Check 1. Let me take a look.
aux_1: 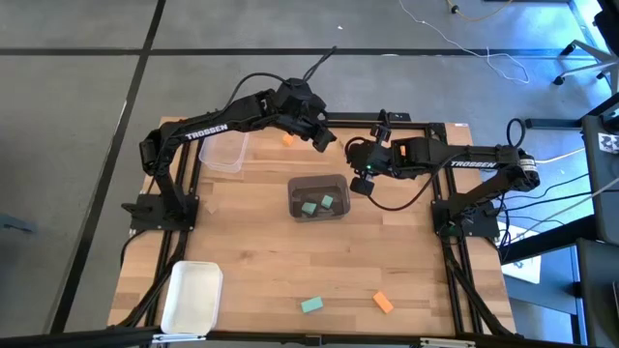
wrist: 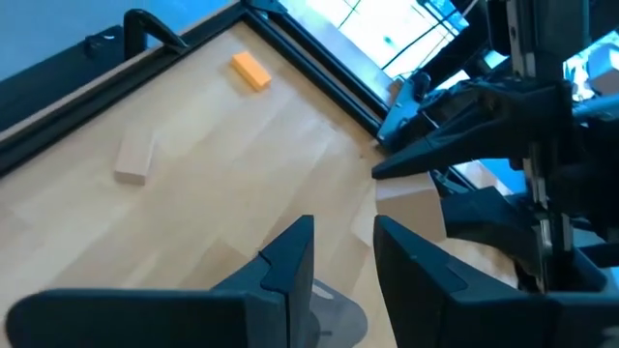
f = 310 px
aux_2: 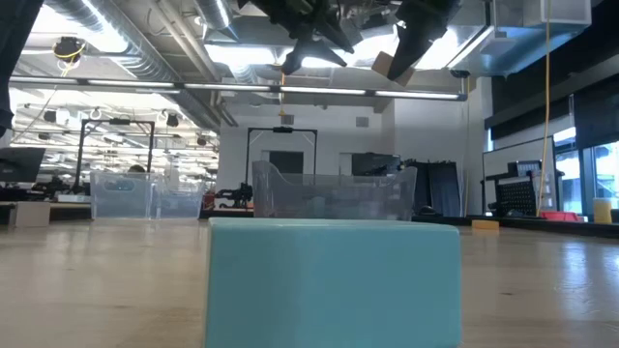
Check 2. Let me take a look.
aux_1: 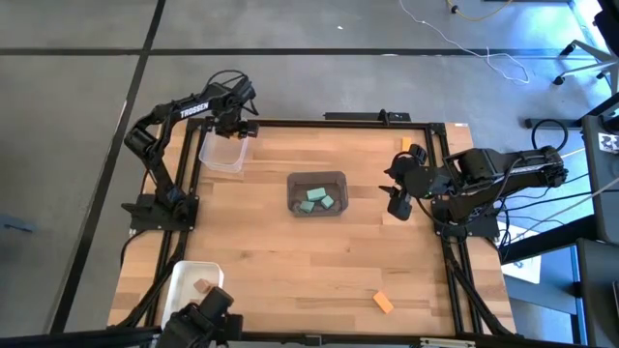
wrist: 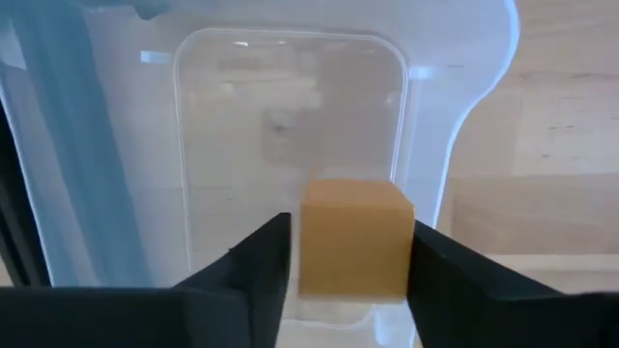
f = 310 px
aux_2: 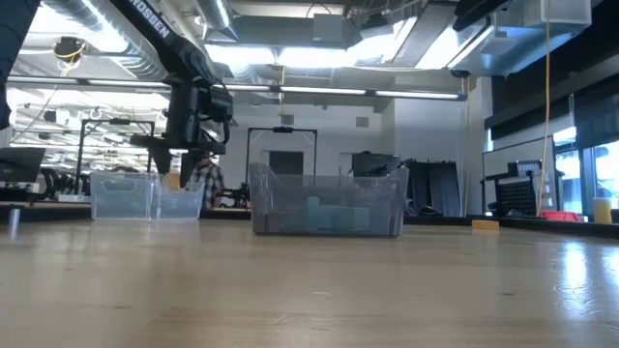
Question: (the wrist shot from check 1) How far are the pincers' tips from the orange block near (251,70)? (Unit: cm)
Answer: 42.7

